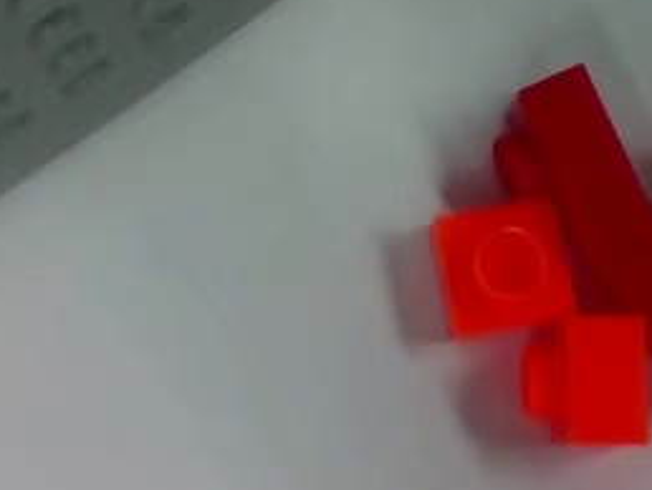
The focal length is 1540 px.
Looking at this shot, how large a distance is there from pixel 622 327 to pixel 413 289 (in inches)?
1.13

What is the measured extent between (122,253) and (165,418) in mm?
22

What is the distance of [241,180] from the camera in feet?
0.661

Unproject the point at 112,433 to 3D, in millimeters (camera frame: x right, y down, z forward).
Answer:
(-27, 24, 198)

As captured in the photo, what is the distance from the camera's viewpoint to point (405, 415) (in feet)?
0.650

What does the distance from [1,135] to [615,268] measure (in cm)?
7.5

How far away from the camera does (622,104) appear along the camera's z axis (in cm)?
20.2

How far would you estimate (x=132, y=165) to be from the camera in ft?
0.662

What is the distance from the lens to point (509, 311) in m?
0.190

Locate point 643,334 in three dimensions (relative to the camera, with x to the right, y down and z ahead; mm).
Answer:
(38, 11, 185)

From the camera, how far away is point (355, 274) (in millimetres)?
200

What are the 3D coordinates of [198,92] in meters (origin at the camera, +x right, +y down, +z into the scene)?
(-0.017, -0.020, 0.203)

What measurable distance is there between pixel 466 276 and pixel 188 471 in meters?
0.043

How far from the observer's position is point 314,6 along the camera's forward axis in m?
0.204

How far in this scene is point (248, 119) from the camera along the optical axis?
202 mm

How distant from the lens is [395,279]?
0.200 m

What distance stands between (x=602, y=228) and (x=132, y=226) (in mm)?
60
